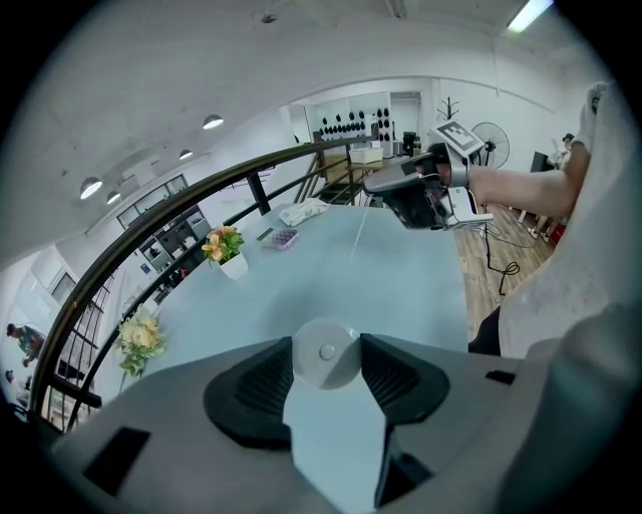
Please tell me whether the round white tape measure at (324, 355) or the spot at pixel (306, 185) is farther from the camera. The spot at pixel (306, 185)
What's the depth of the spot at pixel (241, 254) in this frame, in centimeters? Approx. 37.4 cm
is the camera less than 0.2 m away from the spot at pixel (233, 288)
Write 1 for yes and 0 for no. 0
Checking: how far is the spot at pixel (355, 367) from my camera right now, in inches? Approx. 3.4 in
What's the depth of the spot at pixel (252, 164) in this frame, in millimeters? Approx. 667 mm
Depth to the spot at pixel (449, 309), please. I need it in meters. Approx. 0.233 m
